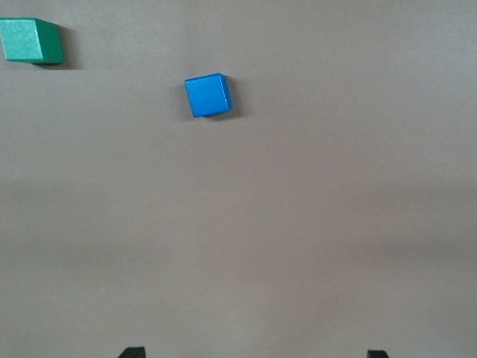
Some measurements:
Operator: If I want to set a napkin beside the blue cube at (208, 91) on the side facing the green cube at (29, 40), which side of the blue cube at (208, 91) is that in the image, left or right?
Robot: Left.
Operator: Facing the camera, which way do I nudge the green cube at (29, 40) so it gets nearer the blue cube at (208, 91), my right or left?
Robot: Left.
